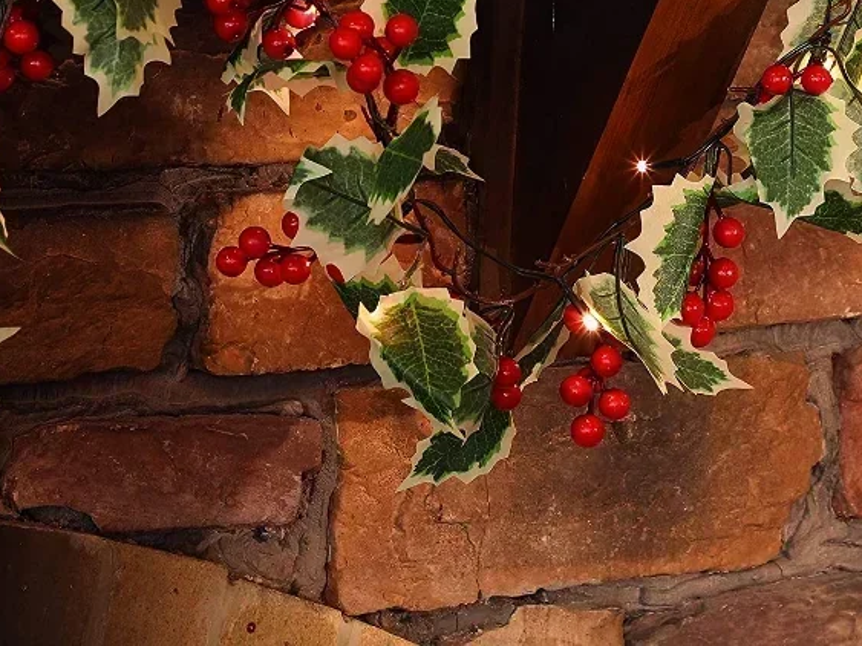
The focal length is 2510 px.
**Question:** Checking: how far is the red brick at x=574, y=495 from the wooden beam at x=672, y=83?
**Answer:** 24.7 cm

**Question:** How far into the scene is the red brick at x=574, y=495, counting from the camera?
**Answer:** 121.7 cm

**Question:** What is the Euclidean distance between point x=118, y=150 and the variegated holly leaf at x=98, y=25?
**Answer:** 16.7 cm

**Question:** Q: distance between the berry cluster at x=593, y=386 and point x=524, y=11?
**Answer:** 17.3 cm

**Question:** Between the variegated holly leaf at x=98, y=25 and point x=524, y=11, what's closest to the camera?
**Answer:** the variegated holly leaf at x=98, y=25

**Question:** Where along the depth axis is point x=261, y=345, counting from the camera?
**Answer:** 115.9 cm

**Question:** Give me the depth of the berry cluster at x=593, y=386.
**Answer:** 108.0 cm

